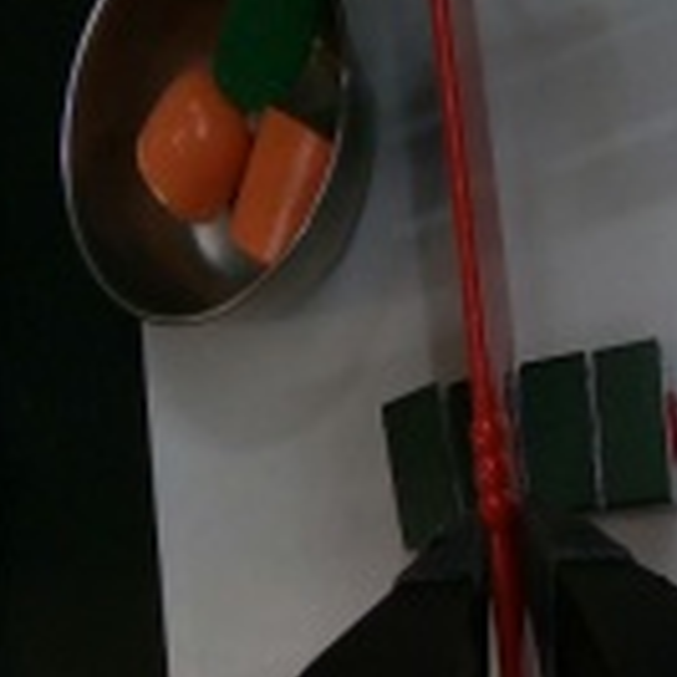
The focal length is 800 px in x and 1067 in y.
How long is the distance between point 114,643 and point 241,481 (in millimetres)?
79

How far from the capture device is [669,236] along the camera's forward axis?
0.269m

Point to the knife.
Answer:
[450,155]

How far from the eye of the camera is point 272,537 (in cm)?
32.1

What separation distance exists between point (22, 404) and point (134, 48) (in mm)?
143

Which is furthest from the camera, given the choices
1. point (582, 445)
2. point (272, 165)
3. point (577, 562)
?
point (272, 165)

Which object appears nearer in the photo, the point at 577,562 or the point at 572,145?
the point at 577,562

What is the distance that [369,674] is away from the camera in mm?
85

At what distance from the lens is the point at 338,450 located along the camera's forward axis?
12.38 inches

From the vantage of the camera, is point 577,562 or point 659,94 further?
point 659,94

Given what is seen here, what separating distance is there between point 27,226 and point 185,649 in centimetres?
18.4

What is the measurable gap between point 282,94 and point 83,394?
0.488 ft

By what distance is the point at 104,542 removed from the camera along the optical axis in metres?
0.362

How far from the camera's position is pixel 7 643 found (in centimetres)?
37.8

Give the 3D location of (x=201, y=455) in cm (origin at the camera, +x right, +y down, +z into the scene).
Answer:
(-5.6, 3.7, 34.5)

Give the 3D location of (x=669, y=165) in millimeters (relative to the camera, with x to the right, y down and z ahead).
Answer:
(117, -46, 274)

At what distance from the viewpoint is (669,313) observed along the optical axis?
264mm

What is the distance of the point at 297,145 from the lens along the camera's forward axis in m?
0.301

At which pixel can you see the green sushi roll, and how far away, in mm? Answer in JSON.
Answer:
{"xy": [537, 440], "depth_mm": 238}
